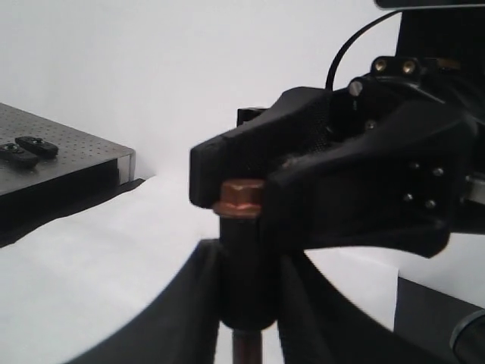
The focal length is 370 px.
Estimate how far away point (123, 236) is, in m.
0.672
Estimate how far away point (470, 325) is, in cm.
38.5
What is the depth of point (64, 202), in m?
0.750
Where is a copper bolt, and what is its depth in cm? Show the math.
Position in the image: (241, 195)
Edges: (221, 196), (261, 199)
Apparent size = √((261 − 221)² + (199 − 196)²) = 40 px
Real size ≈ 1.2 cm
Depth = focal length × real size ÷ apparent size = 370 × 1.2 ÷ 40 = 11.1 cm
